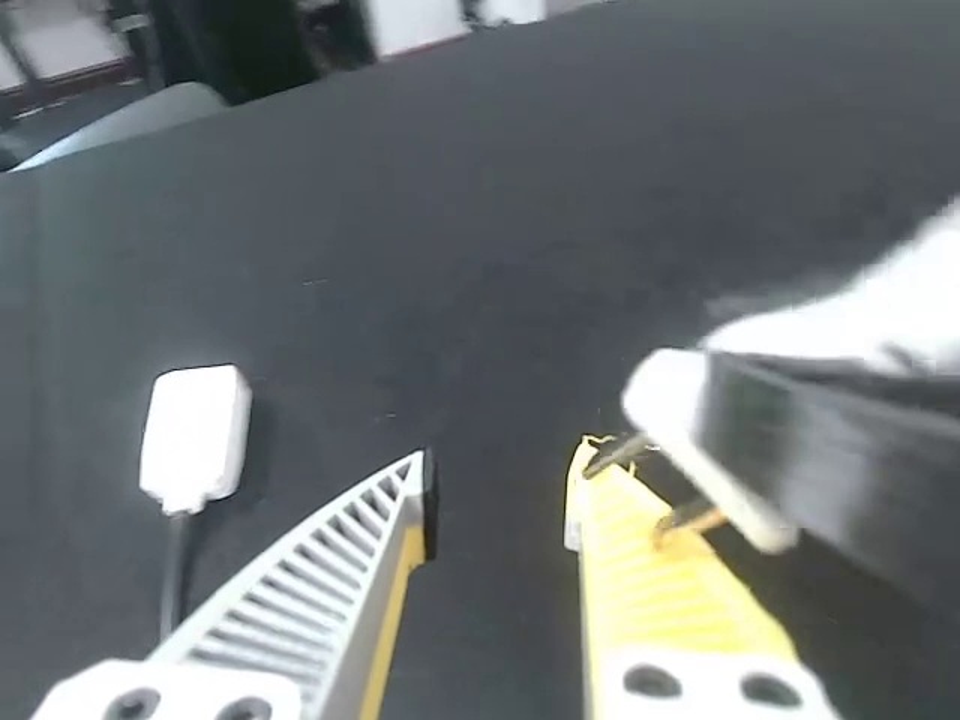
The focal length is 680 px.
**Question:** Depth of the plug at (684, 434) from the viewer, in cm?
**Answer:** 9.1 cm

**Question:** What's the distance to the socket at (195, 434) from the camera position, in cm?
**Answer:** 25.8 cm

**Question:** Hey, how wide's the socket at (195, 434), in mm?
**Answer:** 39 mm

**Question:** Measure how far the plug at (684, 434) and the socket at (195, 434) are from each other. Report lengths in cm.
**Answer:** 21.3 cm

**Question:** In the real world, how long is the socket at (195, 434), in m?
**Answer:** 0.059 m

